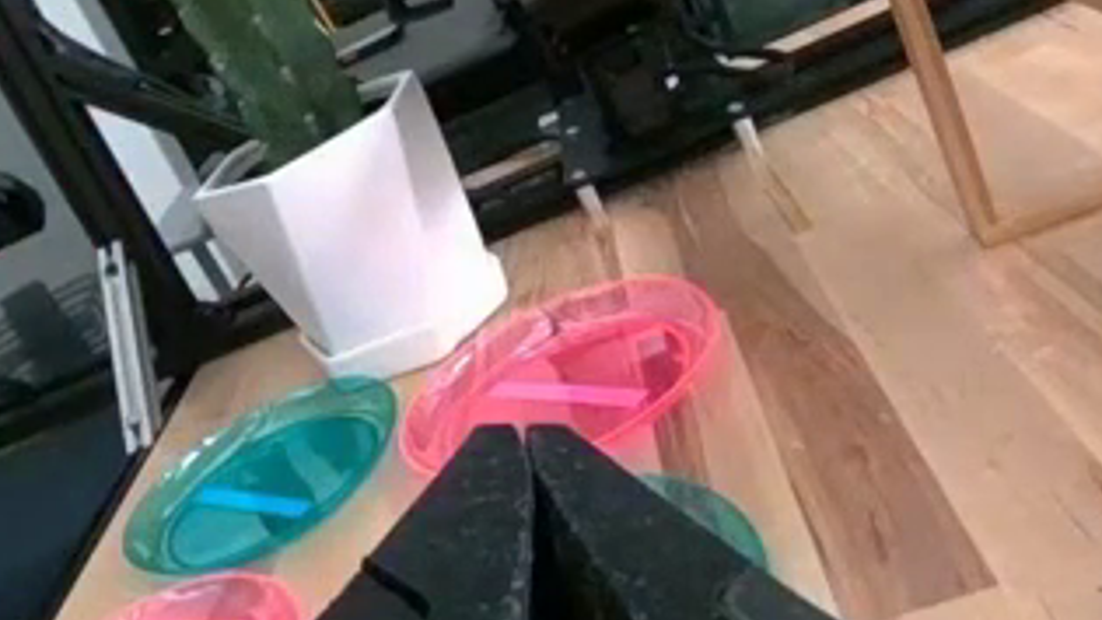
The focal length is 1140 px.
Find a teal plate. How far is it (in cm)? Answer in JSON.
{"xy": [264, 481], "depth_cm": 59.8}
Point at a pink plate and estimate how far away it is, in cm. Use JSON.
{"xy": [582, 362], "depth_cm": 56.2}
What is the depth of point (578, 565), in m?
0.08
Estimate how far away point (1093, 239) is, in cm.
45.0
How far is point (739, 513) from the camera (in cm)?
40.0
